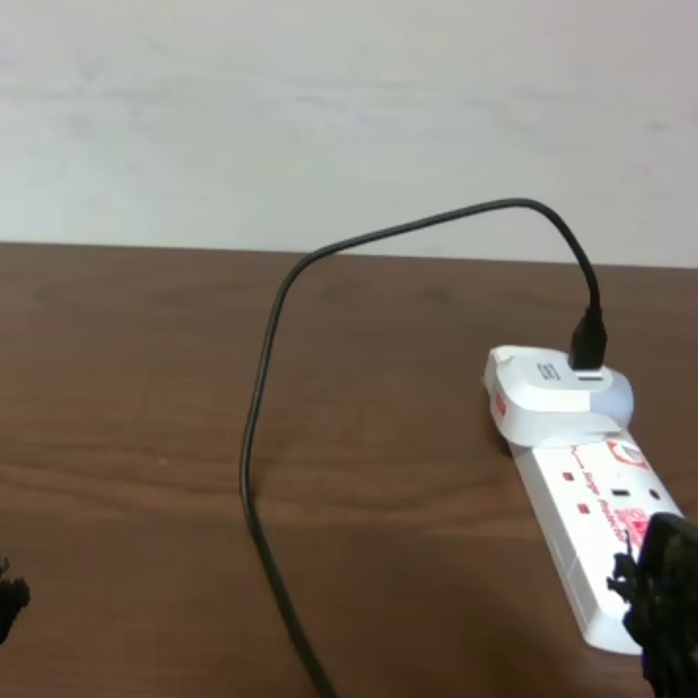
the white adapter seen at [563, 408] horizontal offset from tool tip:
0.134 m to the right.
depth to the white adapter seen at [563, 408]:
0.328 m.
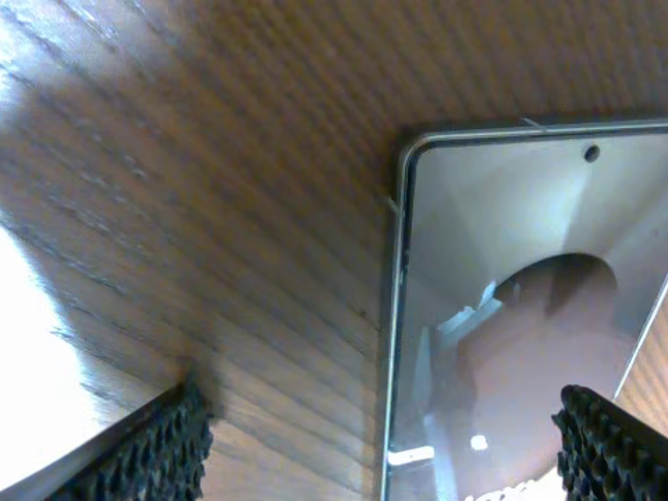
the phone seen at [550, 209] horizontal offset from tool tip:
0.034 m to the right.
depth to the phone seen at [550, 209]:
0.097 m.
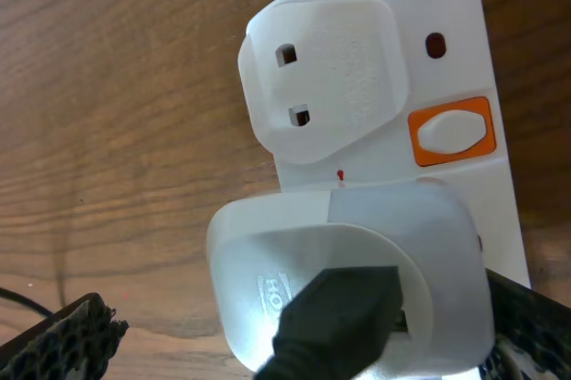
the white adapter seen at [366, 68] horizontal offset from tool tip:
0.025 m to the right.
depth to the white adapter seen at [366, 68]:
0.095 m.
